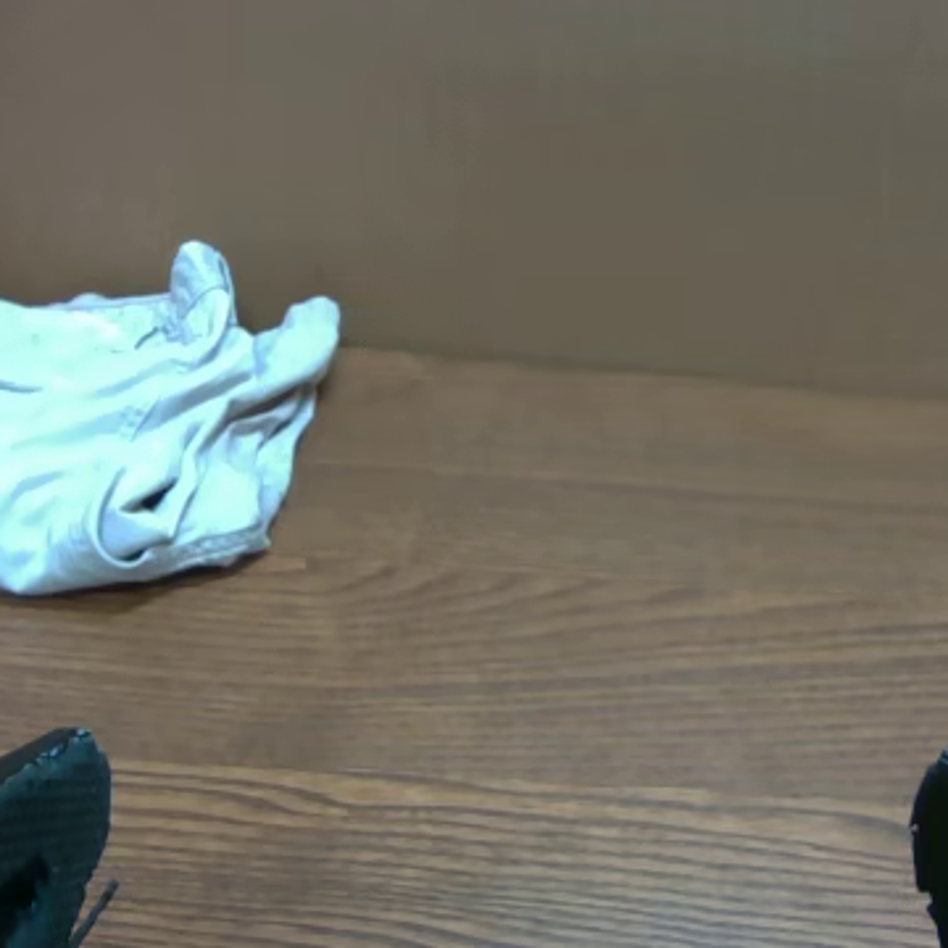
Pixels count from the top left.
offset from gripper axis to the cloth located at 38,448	21.8 cm left, then 8.5 cm down
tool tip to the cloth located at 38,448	36.3 cm
